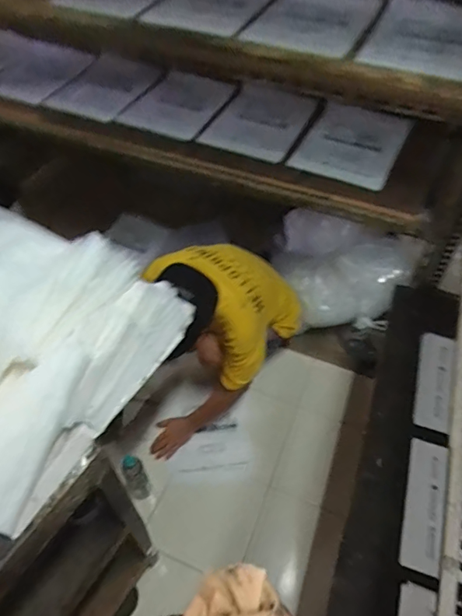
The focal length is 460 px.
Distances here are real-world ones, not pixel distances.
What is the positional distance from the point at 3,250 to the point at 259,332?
0.74m

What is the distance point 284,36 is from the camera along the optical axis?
55.01 inches

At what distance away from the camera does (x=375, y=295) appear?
1793 millimetres

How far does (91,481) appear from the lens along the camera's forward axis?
28.79 inches

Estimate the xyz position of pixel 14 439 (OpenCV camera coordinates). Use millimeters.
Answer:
(-323, 196, 689)

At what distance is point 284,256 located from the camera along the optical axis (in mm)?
2053

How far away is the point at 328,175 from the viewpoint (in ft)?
4.97

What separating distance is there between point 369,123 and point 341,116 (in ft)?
0.28

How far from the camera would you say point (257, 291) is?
1.39m

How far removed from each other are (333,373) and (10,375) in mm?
1285

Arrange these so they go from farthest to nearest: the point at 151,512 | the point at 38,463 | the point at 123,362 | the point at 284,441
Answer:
1. the point at 284,441
2. the point at 151,512
3. the point at 123,362
4. the point at 38,463

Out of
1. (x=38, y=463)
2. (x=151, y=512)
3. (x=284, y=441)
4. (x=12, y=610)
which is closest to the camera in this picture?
(x=38, y=463)

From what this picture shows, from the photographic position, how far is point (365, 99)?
4.334 feet

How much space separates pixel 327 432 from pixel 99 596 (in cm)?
87.0

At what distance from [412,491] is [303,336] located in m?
0.92

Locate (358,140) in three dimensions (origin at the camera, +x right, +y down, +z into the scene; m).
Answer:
(0.393, -0.514, 1.420)

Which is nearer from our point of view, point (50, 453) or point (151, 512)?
point (50, 453)

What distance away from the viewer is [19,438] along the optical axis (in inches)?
27.03

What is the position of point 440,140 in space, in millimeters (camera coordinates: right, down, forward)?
(618, -494, 1364)

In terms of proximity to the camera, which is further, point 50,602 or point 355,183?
point 355,183

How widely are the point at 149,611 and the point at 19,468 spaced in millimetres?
880

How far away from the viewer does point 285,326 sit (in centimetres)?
163.2
